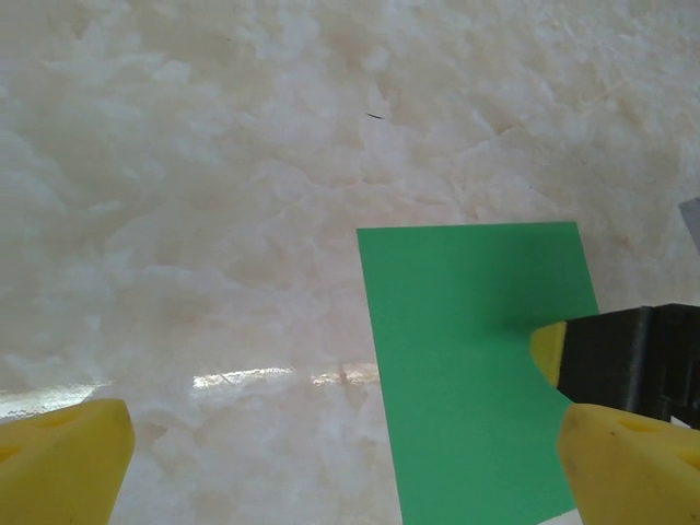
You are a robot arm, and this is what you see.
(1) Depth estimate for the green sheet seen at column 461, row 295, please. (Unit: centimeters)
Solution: 27.5
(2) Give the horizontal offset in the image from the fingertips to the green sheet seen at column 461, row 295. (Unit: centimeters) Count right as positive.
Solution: 7.3
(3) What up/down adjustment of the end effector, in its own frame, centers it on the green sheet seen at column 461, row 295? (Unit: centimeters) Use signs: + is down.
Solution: 6.6
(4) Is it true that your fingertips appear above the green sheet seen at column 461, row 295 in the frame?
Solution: no
